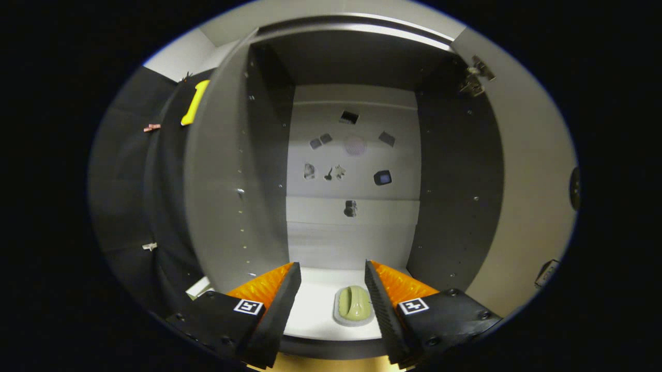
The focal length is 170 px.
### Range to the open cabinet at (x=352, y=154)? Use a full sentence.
In camera coordinates, the open cabinet at (x=352, y=154) has a depth of 16.1 in.

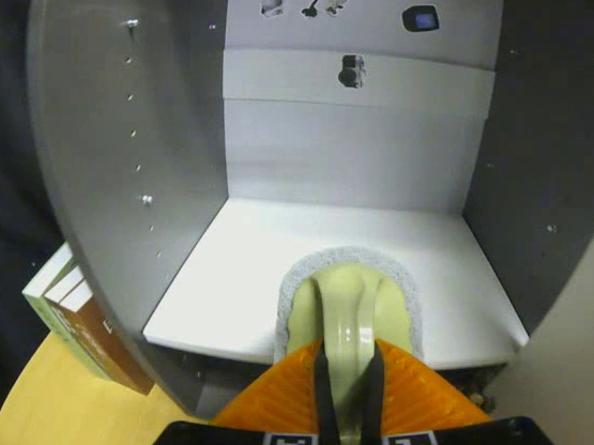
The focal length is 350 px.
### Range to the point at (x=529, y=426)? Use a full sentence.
In camera coordinates, the point at (x=529, y=426) has a depth of 2.4 in.

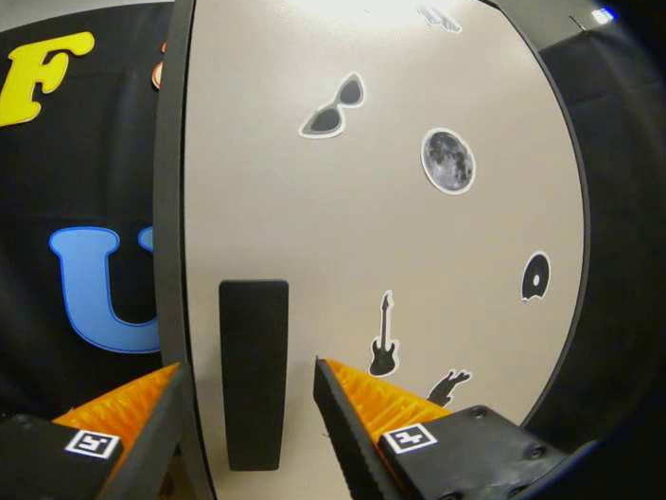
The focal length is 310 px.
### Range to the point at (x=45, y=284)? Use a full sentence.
In camera coordinates, the point at (x=45, y=284) has a depth of 15.5 in.

